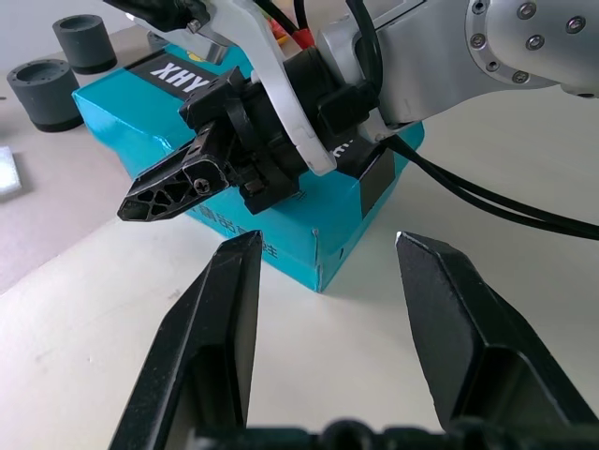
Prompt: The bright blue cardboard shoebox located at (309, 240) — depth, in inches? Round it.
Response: Depth: 9 inches.

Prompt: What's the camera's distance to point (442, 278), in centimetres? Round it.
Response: It's 7 centimetres away.

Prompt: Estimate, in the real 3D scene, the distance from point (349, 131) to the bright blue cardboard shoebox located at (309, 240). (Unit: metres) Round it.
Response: My estimate is 0.07 metres.

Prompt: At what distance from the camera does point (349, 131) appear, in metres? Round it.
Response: Somewhere near 0.17 metres.

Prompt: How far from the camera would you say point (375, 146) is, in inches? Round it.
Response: Roughly 10 inches.

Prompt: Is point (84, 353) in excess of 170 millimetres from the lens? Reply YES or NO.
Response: YES

